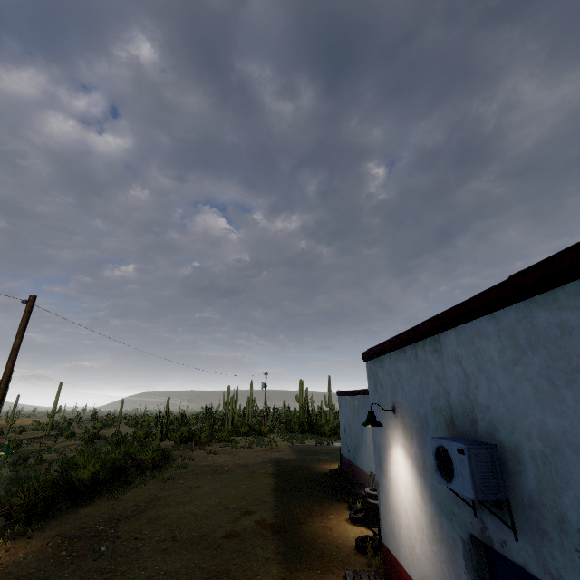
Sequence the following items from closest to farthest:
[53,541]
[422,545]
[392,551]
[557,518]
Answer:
[557,518] → [422,545] → [392,551] → [53,541]

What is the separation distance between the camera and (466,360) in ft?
12.9

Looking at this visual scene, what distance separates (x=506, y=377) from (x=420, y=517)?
3.43 meters

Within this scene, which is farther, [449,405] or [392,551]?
[392,551]

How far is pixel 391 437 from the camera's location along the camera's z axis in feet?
20.6

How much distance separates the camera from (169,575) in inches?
264

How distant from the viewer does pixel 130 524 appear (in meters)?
9.71

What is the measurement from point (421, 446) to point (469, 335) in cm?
240

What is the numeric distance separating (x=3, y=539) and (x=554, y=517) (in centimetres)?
1437

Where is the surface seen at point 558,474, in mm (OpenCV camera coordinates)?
(2456, 1685, 2650)

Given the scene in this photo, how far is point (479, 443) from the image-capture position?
3.39 metres

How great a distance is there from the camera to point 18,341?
9930 mm

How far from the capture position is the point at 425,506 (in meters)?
4.88

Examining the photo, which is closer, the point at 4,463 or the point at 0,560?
the point at 0,560

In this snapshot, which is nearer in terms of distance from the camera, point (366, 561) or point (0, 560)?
point (366, 561)

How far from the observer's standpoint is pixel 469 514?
3801 mm

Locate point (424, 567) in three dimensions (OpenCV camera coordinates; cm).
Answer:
(225, 465, 486)

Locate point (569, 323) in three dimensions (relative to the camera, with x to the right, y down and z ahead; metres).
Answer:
(2.49, 0.29, 2.59)

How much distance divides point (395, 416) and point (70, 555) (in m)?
9.45

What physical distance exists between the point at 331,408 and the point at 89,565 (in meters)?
56.2

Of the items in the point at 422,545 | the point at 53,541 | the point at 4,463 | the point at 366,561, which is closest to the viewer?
the point at 422,545

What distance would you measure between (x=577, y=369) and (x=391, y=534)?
231 inches

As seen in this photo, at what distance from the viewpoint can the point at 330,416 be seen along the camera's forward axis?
59062mm
